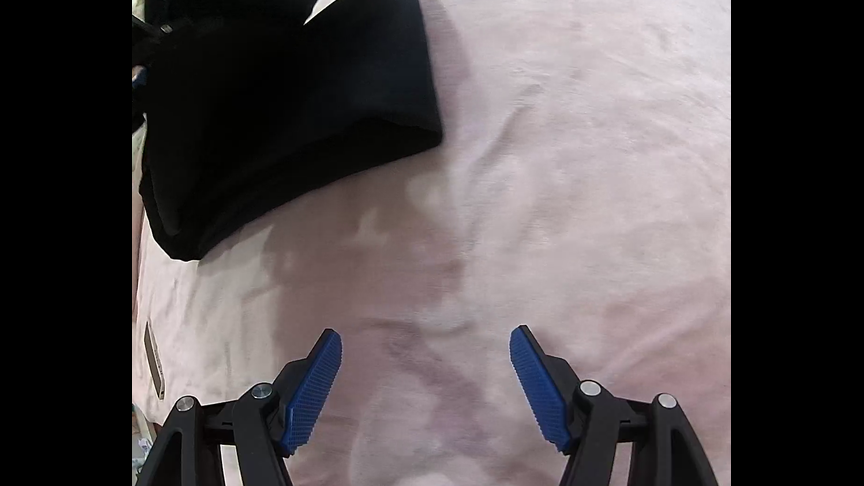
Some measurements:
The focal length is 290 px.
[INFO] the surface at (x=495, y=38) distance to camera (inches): 5.4
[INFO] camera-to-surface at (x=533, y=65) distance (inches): 4.9
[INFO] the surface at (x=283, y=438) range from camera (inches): 2.1
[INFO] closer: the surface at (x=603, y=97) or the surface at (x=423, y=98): surface at (x=603, y=97)
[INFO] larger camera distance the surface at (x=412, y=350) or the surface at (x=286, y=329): surface at (x=286, y=329)
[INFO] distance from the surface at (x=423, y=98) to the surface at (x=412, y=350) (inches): 4.9
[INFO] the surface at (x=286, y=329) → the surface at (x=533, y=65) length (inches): 8.1
